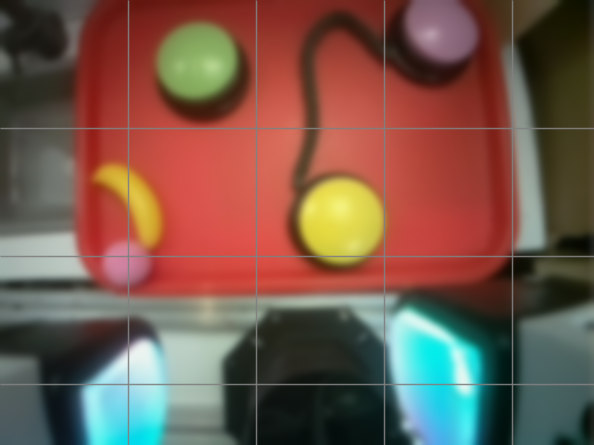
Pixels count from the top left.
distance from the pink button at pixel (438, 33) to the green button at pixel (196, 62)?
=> 217 millimetres.
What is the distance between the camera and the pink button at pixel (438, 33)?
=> 258 millimetres.
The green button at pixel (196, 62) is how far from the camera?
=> 265 millimetres.
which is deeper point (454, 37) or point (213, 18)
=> Point (213, 18).
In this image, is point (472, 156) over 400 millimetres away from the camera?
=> No.
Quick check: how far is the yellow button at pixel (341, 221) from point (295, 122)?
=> 111 millimetres.
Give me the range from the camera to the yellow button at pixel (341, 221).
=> 262 millimetres.
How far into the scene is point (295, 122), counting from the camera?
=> 299 millimetres.
